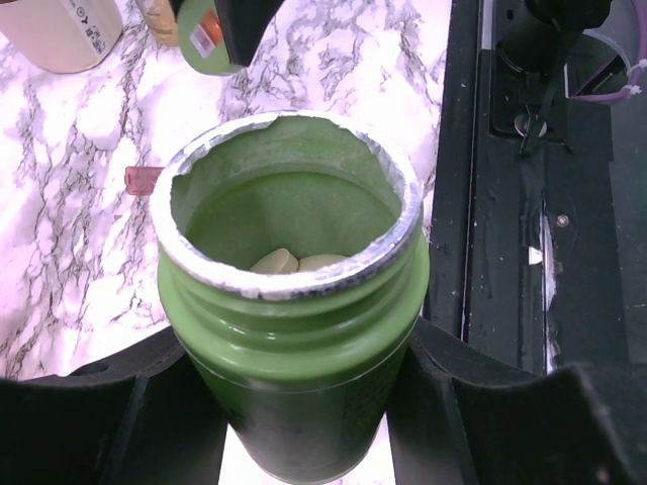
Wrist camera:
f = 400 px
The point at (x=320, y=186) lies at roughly 88mm from the camera.
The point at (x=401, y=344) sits 72mm from the camera.
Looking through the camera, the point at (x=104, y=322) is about 317mm away.
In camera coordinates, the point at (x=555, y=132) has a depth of 373mm.
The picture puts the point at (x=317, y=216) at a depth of 95mm.
